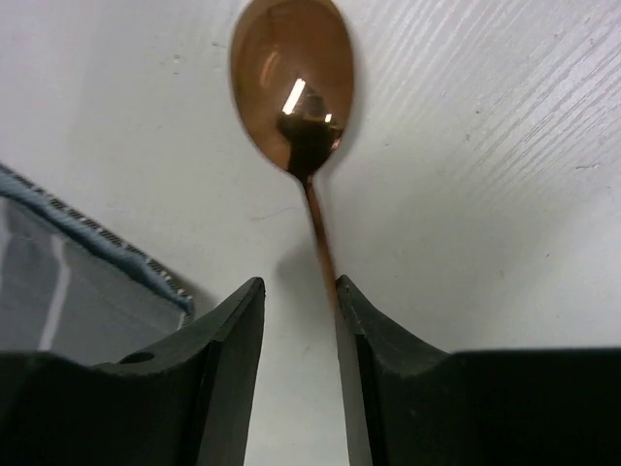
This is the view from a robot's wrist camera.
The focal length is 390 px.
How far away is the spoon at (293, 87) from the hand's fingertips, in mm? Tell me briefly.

Close to 72 mm.

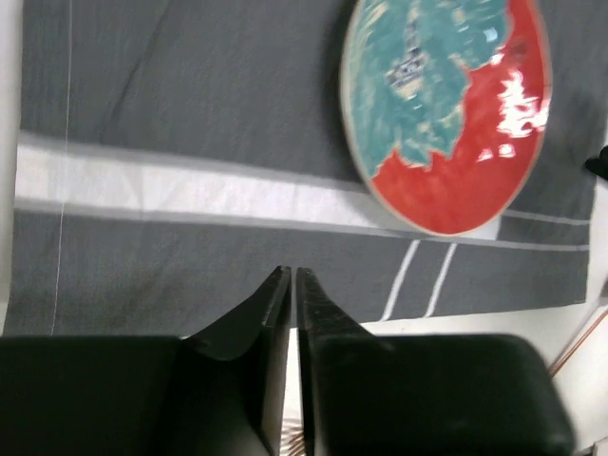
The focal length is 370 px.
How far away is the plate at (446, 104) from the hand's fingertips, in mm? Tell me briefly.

Close to 220 mm.

